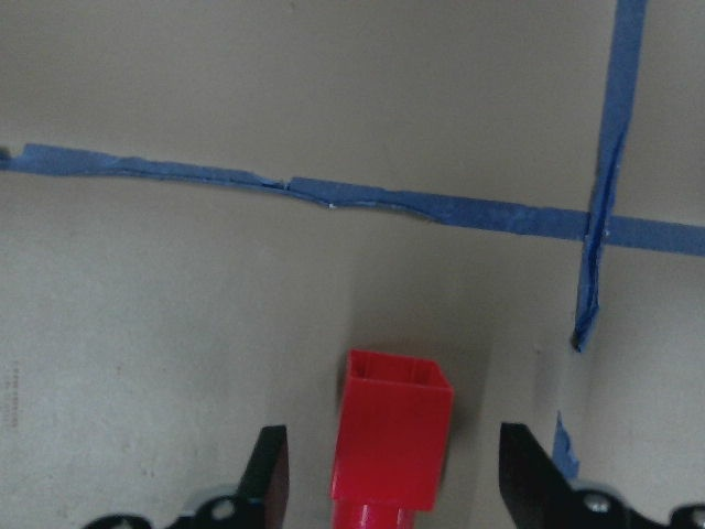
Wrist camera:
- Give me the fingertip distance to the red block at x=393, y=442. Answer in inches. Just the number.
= 0.6
